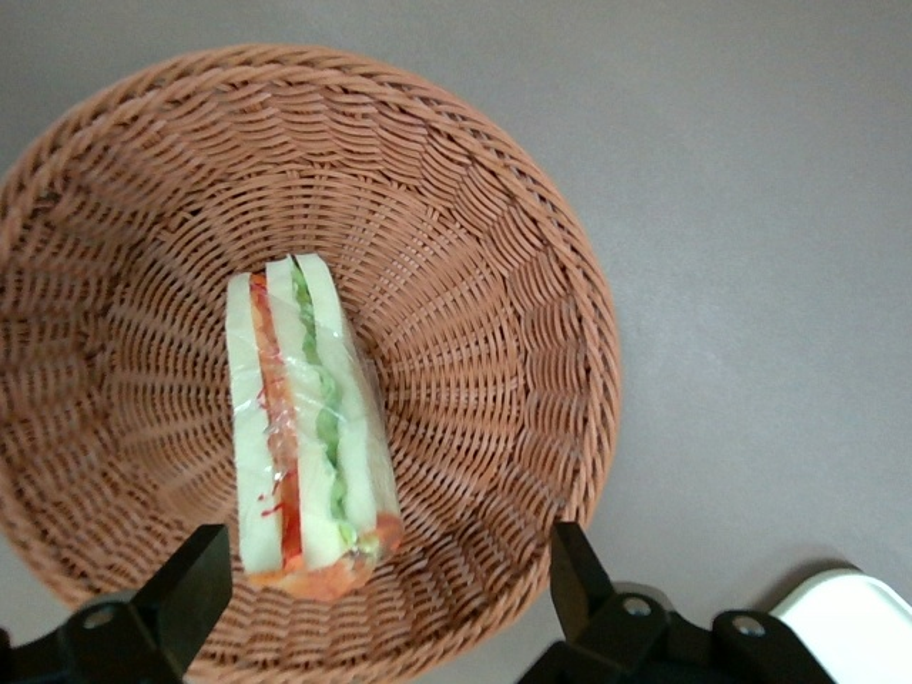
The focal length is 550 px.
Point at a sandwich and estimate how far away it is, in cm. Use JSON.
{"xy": [318, 505], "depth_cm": 18.1}
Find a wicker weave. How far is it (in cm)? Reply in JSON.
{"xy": [220, 163], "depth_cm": 26.1}
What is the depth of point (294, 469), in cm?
18.8
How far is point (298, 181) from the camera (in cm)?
26.8
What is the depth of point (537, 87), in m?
0.274
